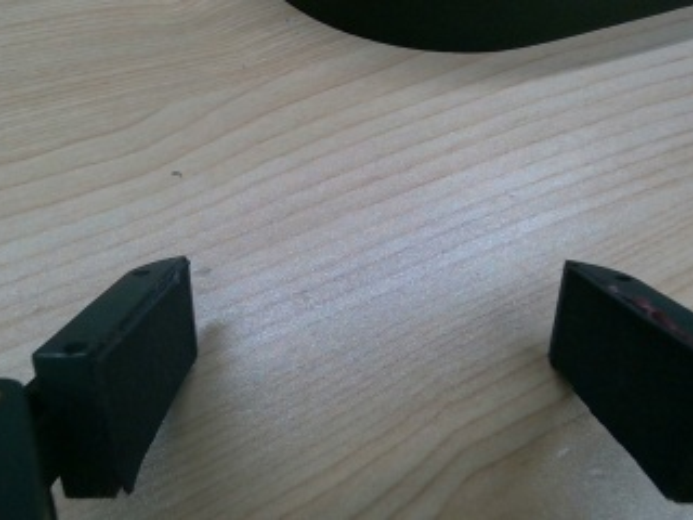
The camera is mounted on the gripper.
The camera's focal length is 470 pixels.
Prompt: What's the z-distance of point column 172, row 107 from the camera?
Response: around 13.9 cm

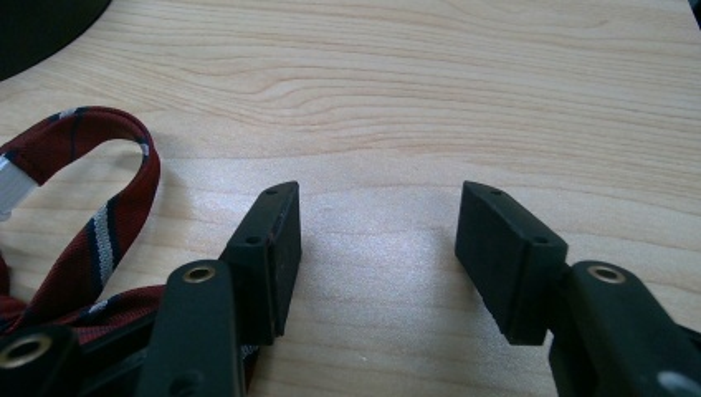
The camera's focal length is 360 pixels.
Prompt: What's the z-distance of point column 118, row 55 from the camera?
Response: around 15.4 cm

